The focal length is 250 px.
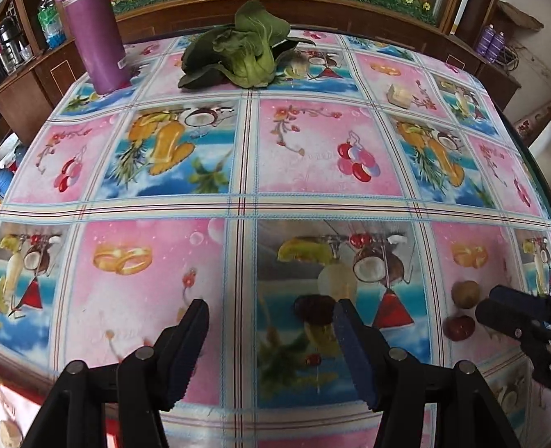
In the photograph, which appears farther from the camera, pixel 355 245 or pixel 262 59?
pixel 262 59

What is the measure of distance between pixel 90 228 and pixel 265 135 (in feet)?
0.574

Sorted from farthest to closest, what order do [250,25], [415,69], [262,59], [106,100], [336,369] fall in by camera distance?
[415,69], [106,100], [262,59], [250,25], [336,369]

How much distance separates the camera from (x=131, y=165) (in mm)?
201

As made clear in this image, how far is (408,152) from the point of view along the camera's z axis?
22.8 cm

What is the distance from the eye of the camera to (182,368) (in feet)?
0.244

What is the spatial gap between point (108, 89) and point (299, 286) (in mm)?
364

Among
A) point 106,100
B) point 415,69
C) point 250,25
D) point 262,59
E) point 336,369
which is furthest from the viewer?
point 415,69

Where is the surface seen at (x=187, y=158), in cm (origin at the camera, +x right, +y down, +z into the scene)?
(-7.6, -5.8, 20.5)

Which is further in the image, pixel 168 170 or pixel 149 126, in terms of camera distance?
pixel 149 126

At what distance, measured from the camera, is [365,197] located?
195mm

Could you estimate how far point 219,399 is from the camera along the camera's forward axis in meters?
0.122

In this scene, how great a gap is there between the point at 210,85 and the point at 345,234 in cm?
23.1

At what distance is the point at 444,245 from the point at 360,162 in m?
0.104

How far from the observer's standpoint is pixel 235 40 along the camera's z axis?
0.198 metres

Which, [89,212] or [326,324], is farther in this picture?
[89,212]

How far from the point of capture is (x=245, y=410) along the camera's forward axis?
120 mm

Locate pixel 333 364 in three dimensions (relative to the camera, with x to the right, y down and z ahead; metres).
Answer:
(0.037, 0.086, 0.136)

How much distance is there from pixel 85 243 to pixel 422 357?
27.2 centimetres

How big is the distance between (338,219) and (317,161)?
5.8 cm

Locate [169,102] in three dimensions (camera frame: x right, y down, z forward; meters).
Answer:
(-0.120, -0.141, 0.248)

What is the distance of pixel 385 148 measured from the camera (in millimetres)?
227

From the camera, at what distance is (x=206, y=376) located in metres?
0.128
